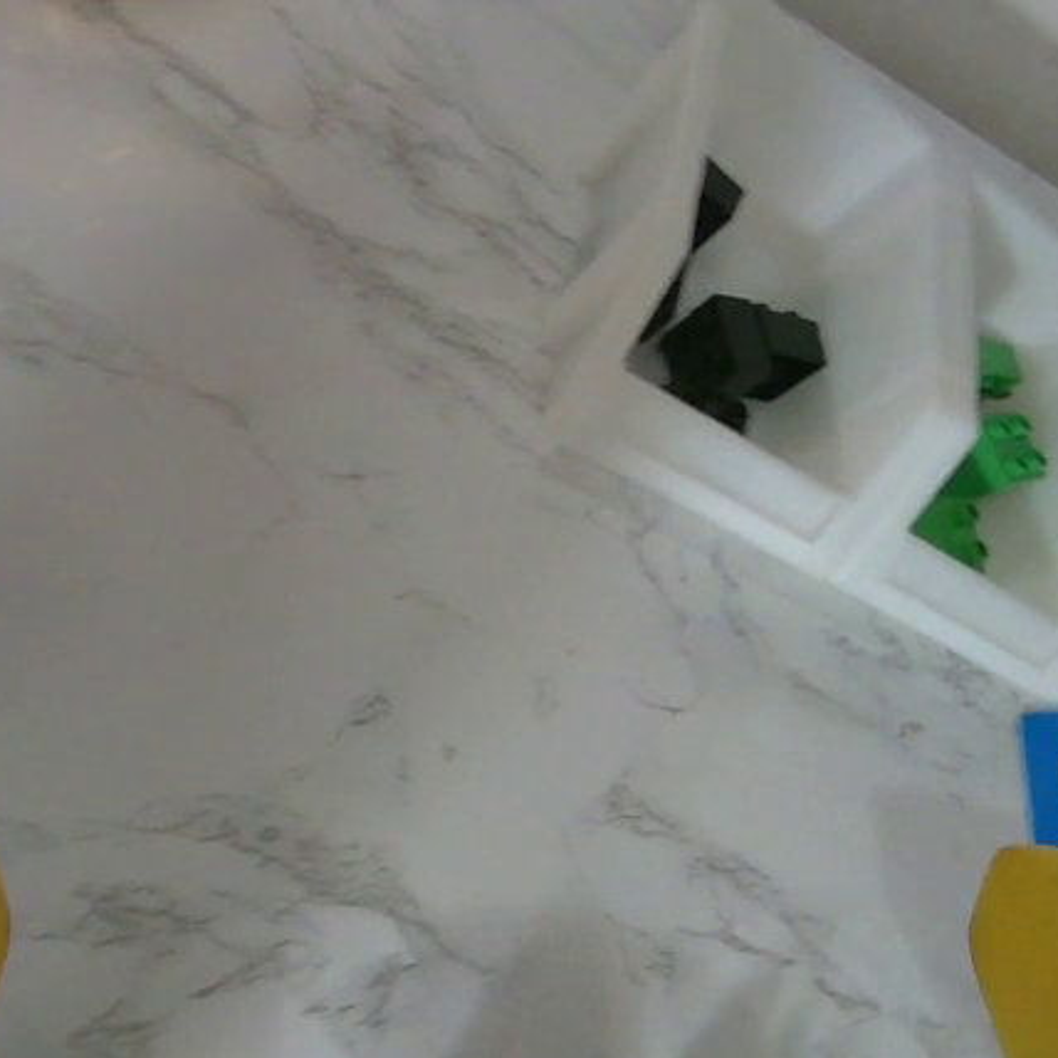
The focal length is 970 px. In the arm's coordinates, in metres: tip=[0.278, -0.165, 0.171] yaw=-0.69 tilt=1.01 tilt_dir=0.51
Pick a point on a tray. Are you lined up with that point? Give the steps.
Tray: at (903, 275)
Spot straight below the gripper: (144, 941)
Offset right in the image: about 0.224 m
Offset up in the image: about 0.238 m
Image right, in the arm's axes = (cos(yaw), sin(yaw)) = (cos(-0.69), sin(-0.69)) = (0.771, -0.637)
Image up, in the arm's axes = (-sin(yaw), cos(yaw)) = (0.637, 0.771)
Move = offset right * image right + offset up * image up = 0.224 * (0.771, -0.637) + 0.238 * (0.637, 0.771) = (0.324, 0.041) m
Goal = tip + move = (0.278, -0.165) + (0.324, 0.041) = (0.602, -0.124) m
Length of the move = sqrt(0.324^2 + 0.041^2) = 0.327 m
Lined up (within 0.02 m)? 0.327 >= 0.02, so no
